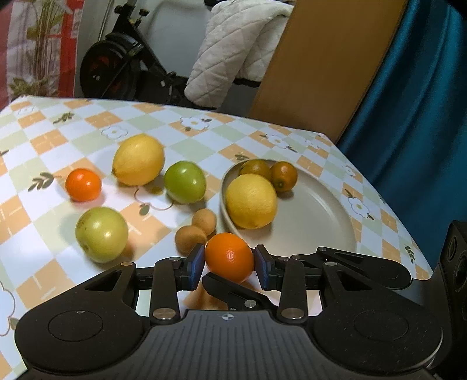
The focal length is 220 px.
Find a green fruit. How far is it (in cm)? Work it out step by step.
Position in the image: (184, 182)
Endpoints: (180, 161), (190, 204)
Apparent size = sqrt((190 - 180)^2 + (204 - 161)^2) = 44 px
Real size ≈ 4.7 cm
Distance from the camera = focal length * real size / apparent size = 220 * 4.7 / 44 = 23.5 cm
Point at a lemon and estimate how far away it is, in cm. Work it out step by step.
Position in the image: (251, 200)
Endpoints: (251, 173), (251, 229)
Apparent size = 229 - 173 = 56 px
Real size ≈ 5.9 cm
Distance from the camera = focal length * real size / apparent size = 220 * 5.9 / 56 = 23.2 cm
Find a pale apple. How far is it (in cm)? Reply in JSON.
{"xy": [101, 233], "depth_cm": 14.6}
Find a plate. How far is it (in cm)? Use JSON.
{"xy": [321, 222], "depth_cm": 29.0}
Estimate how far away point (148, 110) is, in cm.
38.6
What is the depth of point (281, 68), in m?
0.558
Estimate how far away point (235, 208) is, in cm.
21.9
